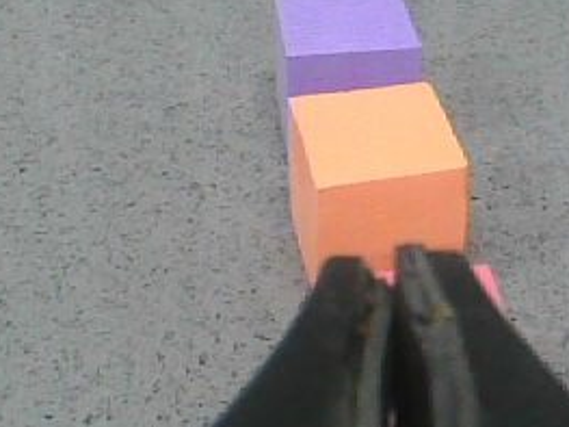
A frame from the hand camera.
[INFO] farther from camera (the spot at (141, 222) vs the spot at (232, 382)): the spot at (141, 222)
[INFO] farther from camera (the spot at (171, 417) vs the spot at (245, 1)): the spot at (245, 1)
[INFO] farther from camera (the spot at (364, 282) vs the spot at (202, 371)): the spot at (202, 371)
